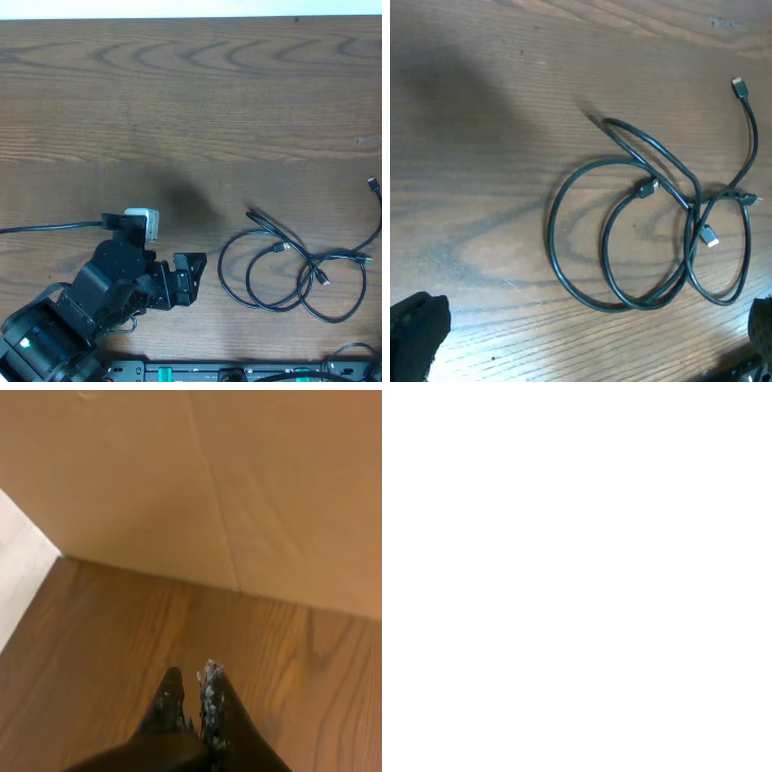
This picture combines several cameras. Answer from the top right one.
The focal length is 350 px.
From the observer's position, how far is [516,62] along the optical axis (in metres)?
0.314

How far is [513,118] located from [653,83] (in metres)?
0.175

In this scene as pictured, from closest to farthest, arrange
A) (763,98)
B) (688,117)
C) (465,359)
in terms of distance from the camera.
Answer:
(465,359) → (688,117) → (763,98)

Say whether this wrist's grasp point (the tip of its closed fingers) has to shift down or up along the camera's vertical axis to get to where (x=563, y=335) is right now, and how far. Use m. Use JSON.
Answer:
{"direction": "down", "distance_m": 0.088}

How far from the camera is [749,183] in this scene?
1.430 feet

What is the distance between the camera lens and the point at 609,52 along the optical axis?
366 mm

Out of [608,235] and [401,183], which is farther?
[608,235]

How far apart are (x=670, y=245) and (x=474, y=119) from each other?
22.7 centimetres

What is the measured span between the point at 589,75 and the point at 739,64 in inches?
10.03

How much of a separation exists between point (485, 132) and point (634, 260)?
18.1 cm

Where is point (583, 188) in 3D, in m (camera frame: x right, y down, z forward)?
(0.003, -0.003, 0.323)

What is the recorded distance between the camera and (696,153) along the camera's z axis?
15.74 inches

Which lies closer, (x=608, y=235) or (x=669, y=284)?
(x=608, y=235)

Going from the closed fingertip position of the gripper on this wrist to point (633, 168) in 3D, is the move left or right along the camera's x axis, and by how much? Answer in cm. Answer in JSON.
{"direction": "right", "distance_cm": 4.9}

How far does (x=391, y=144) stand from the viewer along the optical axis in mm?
258

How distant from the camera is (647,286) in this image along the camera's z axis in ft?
1.104

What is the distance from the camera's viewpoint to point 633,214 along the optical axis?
34.4 centimetres

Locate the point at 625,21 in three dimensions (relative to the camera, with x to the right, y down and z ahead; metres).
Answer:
(0.050, -0.191, 0.385)

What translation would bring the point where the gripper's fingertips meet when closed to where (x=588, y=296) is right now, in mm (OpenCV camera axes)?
(2, 60, 212)

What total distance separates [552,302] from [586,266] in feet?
0.141

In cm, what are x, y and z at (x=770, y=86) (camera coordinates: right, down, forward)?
(28.5, -15.8, 49.9)

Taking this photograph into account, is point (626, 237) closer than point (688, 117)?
Yes

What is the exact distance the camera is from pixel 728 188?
1.342 ft

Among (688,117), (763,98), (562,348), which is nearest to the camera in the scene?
(562,348)

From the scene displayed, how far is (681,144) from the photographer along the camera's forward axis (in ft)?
1.282

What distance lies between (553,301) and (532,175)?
0.355ft

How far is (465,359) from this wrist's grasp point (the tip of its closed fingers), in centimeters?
20.3
